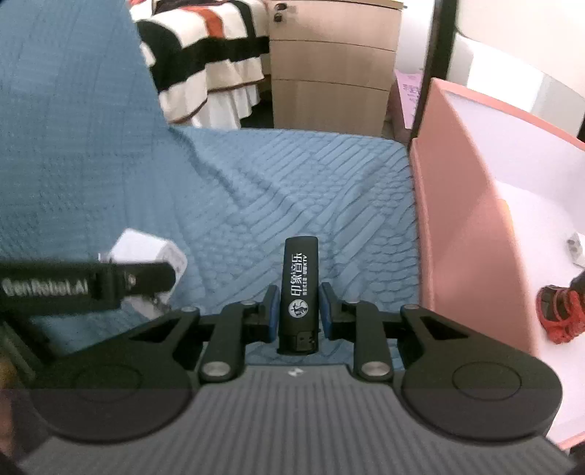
depth from camera for the spot at pixel <86, 242>
Answer:
9.5 inches
Is the camera closer to the spot at pixel <218, 225> than to the spot at pixel <296, 396>? Write 1 for yes and 0 for no.
Answer:
0
Looking at this photo, what's the depth of the spot at pixel <377, 294>?
Answer:
8.3 inches
distance from camera to the spot at pixel <446, 174>?
Answer:
7.7 inches
please estimate depth for the spot at pixel <170, 287>
Answer:
5.9 inches
